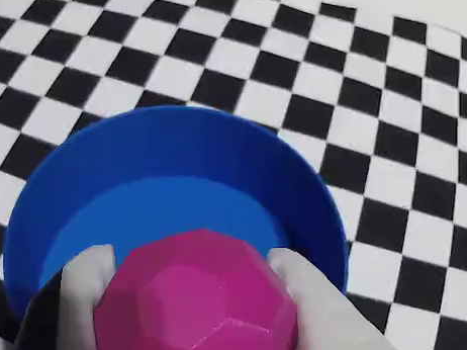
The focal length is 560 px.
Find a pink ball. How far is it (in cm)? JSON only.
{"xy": [194, 317], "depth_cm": 8.3}
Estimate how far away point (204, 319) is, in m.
0.082
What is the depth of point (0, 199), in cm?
20.5
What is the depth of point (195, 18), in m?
0.264
